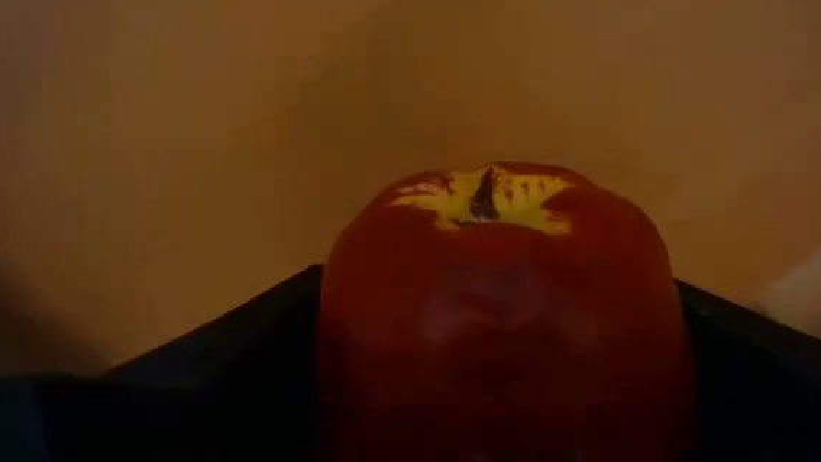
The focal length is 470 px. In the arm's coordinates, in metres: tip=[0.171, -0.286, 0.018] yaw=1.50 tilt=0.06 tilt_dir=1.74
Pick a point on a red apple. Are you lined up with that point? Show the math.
Red apple: at (501, 319)
Going straight down, the gripper lands at: (482, 287)
Gap right in the image ~ -0.003 m
Gap up in the image ~ 0.017 m (measured parallel to the ground, though from here the point appears below the landing spot)
Image right, in the arm's axes = (cos(yaw), sin(yaw)) = (cos(1.50), sin(1.50)) = (0.071, 0.997)
Image up, in the arm's axes = (-sin(yaw), cos(yaw)) = (-0.997, 0.071)
Move = gap right * image right + gap up * image up = -0.003 * (0.071, 0.997) + 0.017 * (-0.997, 0.071) = (-0.017, -0.002) m
Goal = tip + move = (0.171, -0.286) + (-0.017, -0.002) = (0.154, -0.288) m
Length of the move = sqrt((-0.017)**2 + (-0.002)**2) = 0.017 m
Lined up (within 0.02 m)? 0.017 < 0.02, so yes
